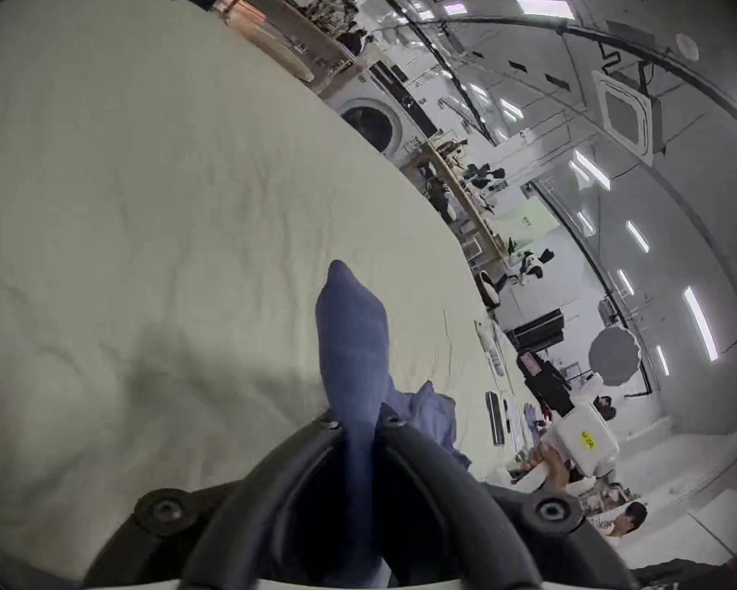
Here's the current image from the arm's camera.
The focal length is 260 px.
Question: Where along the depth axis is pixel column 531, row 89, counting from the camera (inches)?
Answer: Close to 203.7 in.

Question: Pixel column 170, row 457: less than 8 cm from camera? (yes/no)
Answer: No.

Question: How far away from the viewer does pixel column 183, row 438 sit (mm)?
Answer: 139 mm.

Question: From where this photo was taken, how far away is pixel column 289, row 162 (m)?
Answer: Roughly 0.397 m from the viewpoint.

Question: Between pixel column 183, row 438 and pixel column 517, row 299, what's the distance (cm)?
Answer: approx 534.4 cm

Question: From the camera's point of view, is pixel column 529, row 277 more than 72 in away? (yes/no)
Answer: Yes.

